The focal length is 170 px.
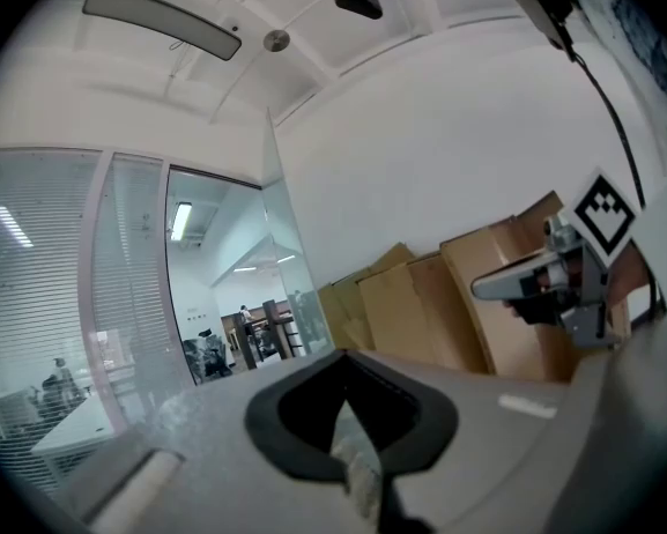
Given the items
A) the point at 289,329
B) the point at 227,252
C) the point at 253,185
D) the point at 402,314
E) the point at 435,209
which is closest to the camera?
the point at 402,314

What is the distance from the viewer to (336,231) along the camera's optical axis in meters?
1.42

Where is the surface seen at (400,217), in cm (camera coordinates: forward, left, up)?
(113.1, -46.4, 34.0)

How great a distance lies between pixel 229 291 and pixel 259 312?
949mm

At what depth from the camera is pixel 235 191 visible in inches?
101.49

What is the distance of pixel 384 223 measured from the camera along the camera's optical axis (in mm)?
1197

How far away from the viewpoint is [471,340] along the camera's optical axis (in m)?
0.67

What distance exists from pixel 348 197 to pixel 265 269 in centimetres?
412.5

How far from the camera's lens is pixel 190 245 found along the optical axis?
11.262 feet

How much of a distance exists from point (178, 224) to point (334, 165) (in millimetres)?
2496

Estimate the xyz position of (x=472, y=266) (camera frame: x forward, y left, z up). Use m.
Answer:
(0.670, -0.634, 0.001)

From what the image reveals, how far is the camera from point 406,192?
1.10 m

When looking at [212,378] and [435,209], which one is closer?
[435,209]

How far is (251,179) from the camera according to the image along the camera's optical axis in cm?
139.2

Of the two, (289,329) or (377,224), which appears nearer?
(377,224)

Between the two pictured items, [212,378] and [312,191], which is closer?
[312,191]

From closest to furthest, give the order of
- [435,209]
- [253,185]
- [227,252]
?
[435,209] → [253,185] → [227,252]

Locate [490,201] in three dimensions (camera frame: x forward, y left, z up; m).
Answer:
(0.810, -0.968, 0.401)

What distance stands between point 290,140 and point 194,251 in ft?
11.48

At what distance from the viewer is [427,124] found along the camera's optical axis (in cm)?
96.6

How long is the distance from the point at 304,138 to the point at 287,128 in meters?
0.43

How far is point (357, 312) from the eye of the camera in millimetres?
1094

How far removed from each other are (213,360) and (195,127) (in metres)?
3.21
